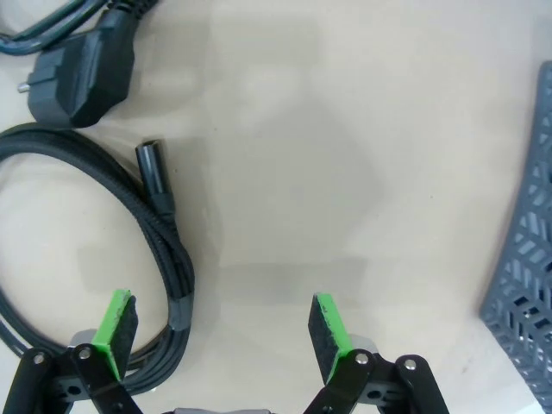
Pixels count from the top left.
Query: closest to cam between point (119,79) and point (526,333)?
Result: point (119,79)
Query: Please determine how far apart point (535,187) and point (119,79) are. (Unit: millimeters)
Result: 229
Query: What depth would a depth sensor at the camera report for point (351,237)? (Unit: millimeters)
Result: 160
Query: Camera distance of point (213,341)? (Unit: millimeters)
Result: 173
